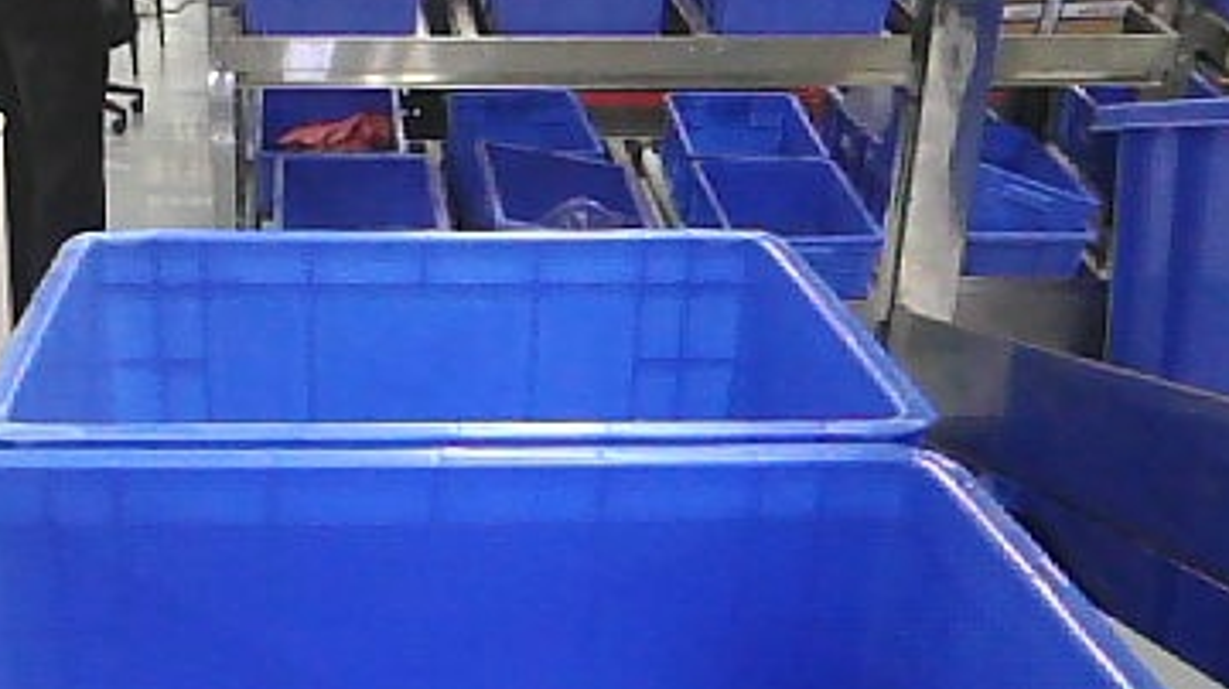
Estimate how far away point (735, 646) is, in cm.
72.8
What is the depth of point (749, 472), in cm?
69.5
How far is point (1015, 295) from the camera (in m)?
1.049
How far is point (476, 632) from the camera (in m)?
0.725
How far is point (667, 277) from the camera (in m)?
1.017
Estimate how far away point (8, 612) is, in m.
0.717
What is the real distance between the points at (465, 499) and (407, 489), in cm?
2.5
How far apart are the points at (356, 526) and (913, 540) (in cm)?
23.2
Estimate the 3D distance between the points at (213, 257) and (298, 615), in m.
0.360
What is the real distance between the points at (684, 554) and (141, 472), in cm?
23.0
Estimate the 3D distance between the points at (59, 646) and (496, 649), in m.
0.189
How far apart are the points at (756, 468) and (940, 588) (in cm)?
8.8
